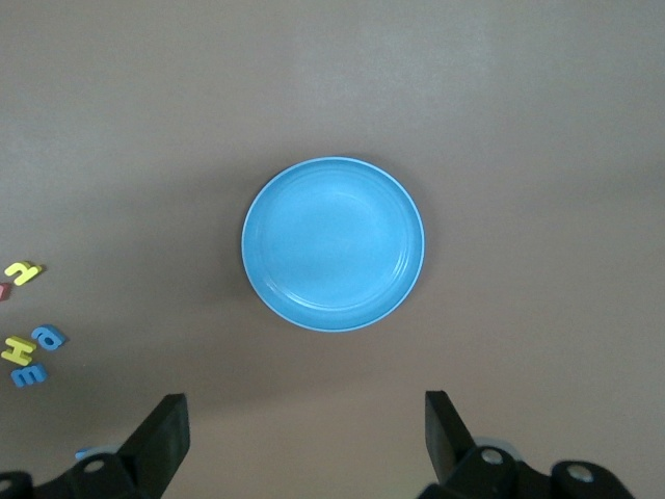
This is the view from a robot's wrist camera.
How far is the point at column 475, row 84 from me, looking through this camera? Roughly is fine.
0.41 m
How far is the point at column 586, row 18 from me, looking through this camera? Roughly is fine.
0.39 m
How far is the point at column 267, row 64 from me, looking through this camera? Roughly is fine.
0.40 m
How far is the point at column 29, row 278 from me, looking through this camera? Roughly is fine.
0.46 m
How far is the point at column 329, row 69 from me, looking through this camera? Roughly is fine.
0.40 m
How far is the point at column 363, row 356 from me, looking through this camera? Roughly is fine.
0.50 m
